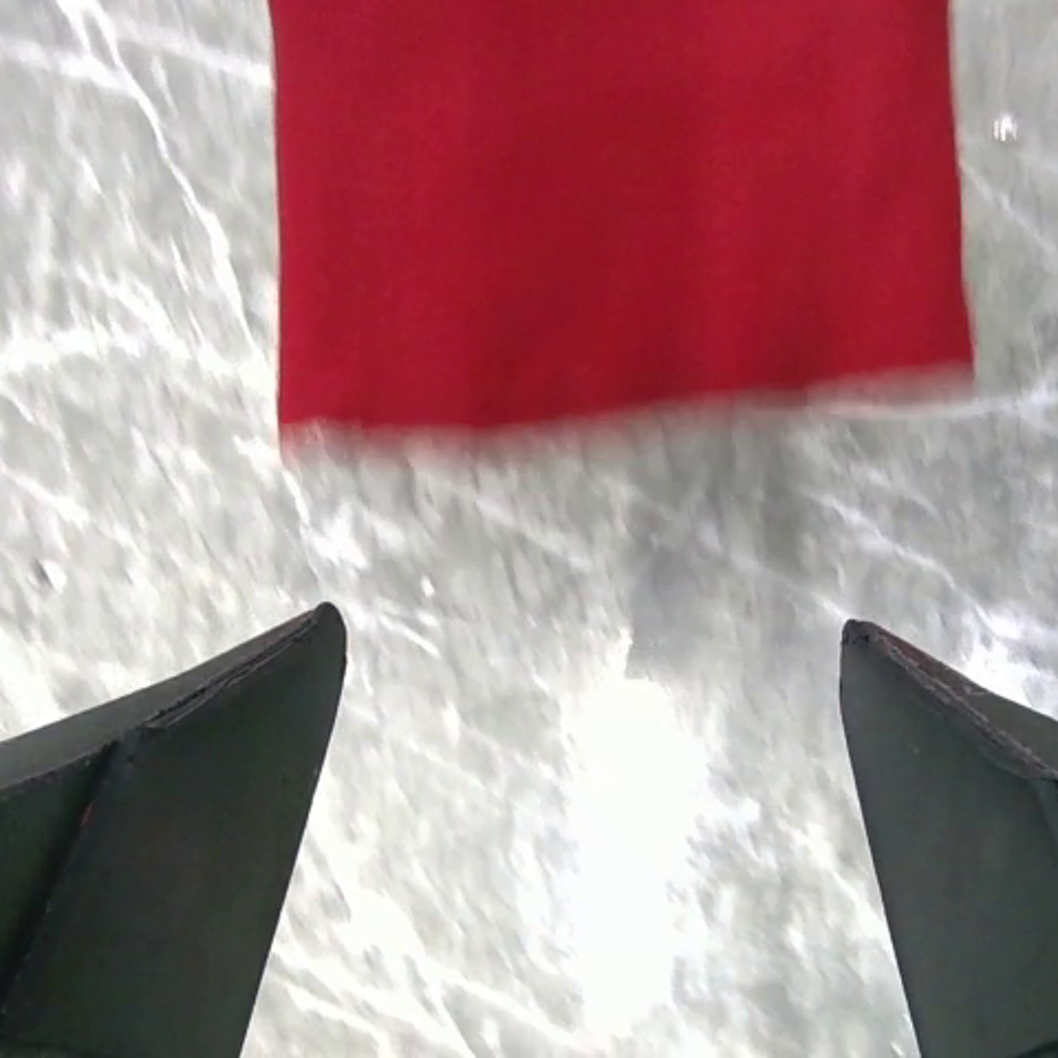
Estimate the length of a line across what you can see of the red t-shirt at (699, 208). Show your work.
True size ~ 23.9 cm
Edges: (280, 215), (958, 204)
Size in pixels = sqrt((958 - 280)**2 + (215 - 204)**2) = 678 px
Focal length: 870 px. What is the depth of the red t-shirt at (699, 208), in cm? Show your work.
Distance = focal length * true size / size in pixels = 870 * 23.9 / 678 = 30.7 cm
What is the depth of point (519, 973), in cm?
29.9
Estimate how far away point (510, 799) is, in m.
0.301
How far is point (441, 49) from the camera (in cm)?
30.2
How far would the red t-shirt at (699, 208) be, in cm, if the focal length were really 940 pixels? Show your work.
Distance = focal length * true size / size in pixels = 940 * 23.9 / 678 = 33.1 cm
